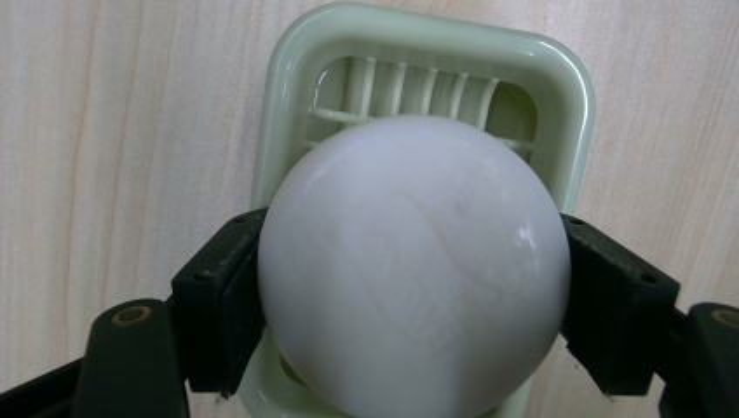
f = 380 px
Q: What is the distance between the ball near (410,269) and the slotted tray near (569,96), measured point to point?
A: Estimated: 6.6 cm.
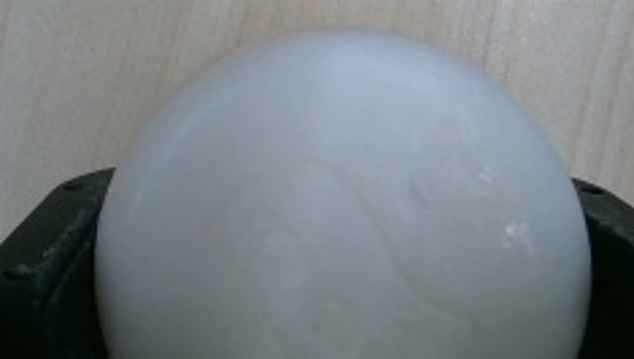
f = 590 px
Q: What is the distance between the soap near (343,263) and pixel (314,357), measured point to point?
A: Estimated: 1.1 cm.
